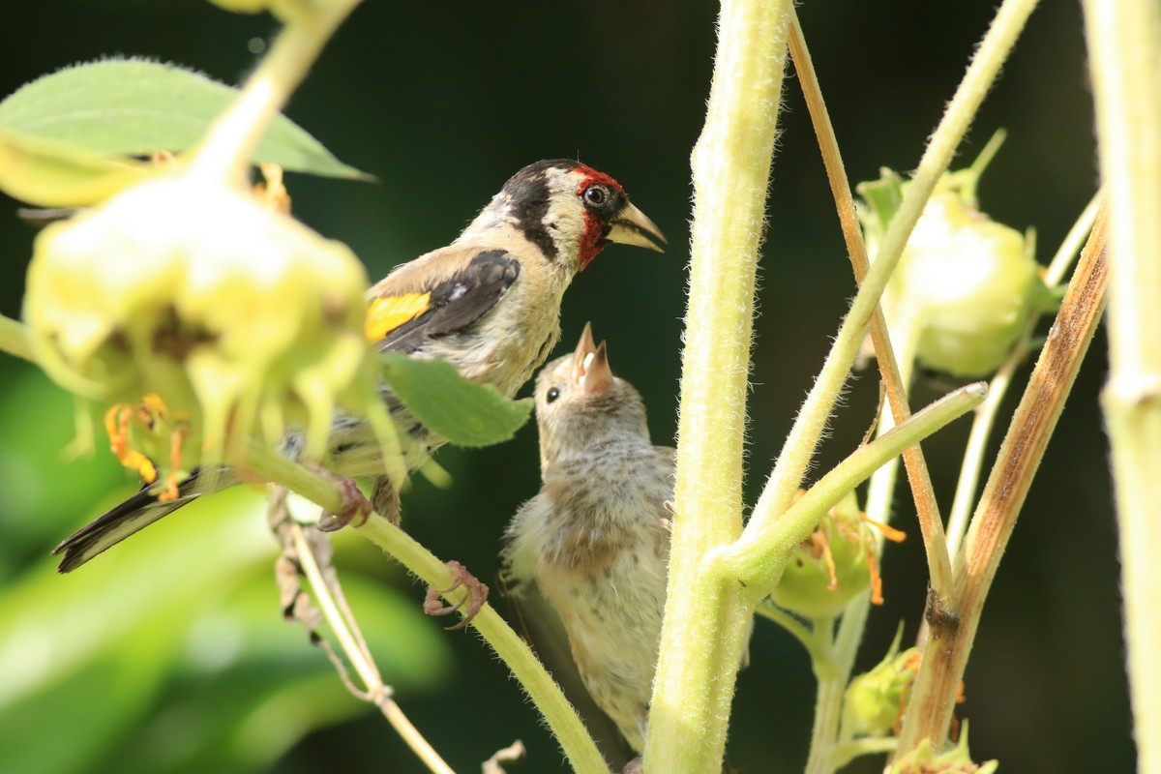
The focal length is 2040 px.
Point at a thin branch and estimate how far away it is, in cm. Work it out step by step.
Location: (1003, 385)
Edges: (947, 549), (1097, 193)
Apparent size = √((1097 − 947)² + (549 − 193)²) = 386 px
Real size ≈ 8.1 cm
Depth = focal length × real size / apparent size = 2040 × 8.1 / 386 = 42.8 cm
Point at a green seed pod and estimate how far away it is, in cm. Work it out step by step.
Location: (202, 318)
Edges: (31, 269), (372, 367)
Apparent size = √((372 − 31)² + (367 − 269)²) = 355 px
Real size ≈ 4.5 cm
Depth = focal length × real size / apparent size = 2040 × 4.5 / 355 = 25.9 cm
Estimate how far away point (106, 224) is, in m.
0.258
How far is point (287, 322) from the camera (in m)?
0.258
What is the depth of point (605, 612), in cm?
65.1
